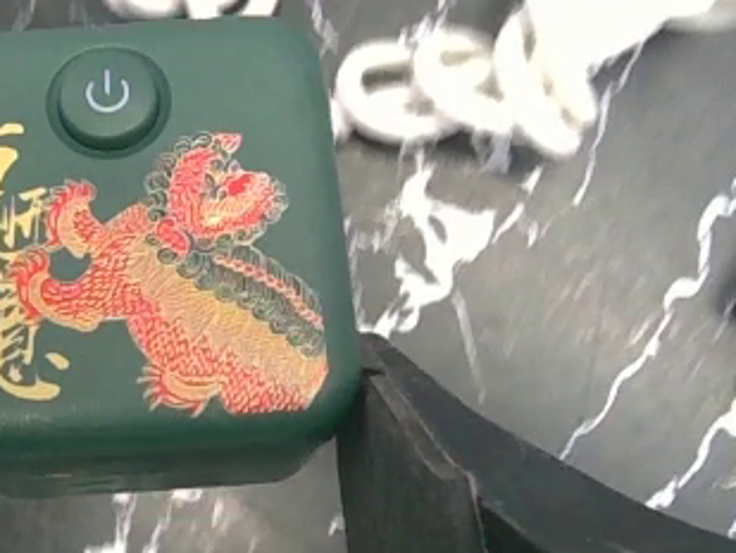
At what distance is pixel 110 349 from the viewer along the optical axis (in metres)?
0.118

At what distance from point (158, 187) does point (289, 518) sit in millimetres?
188

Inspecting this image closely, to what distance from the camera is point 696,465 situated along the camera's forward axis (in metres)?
0.295

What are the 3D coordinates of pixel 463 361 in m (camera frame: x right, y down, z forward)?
(0.025, 0.023, 0.295)

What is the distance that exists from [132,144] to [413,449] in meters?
0.052

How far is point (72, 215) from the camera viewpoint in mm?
121

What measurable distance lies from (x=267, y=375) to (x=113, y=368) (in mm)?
18

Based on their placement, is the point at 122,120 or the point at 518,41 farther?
the point at 518,41

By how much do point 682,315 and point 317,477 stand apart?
10.8cm

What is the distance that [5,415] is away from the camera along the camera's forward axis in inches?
4.49

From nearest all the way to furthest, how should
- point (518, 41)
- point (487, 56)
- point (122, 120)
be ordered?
point (122, 120) < point (518, 41) < point (487, 56)

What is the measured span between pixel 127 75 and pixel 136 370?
0.121 ft

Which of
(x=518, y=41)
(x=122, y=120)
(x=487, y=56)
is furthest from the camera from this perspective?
(x=487, y=56)

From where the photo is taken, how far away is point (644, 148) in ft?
0.974

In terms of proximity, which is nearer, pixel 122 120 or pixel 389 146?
pixel 122 120

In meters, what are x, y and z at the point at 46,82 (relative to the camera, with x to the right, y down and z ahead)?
(-0.041, -0.025, 0.126)

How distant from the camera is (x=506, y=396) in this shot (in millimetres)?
295

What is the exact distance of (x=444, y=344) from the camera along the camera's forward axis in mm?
295

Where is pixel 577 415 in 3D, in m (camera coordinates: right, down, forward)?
(0.055, 0.037, 0.295)

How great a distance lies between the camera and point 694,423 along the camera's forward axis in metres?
0.295

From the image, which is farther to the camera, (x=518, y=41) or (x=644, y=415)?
(x=644, y=415)

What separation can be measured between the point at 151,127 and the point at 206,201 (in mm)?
12

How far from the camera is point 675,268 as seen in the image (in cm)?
29.6
